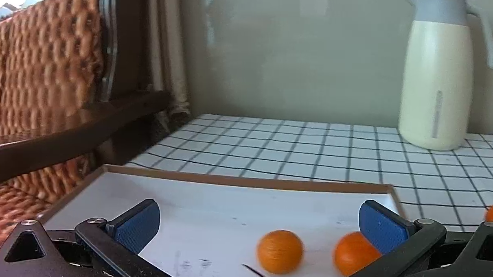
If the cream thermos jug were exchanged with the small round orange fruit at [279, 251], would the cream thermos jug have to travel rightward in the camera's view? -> no
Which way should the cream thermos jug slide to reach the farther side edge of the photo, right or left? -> left
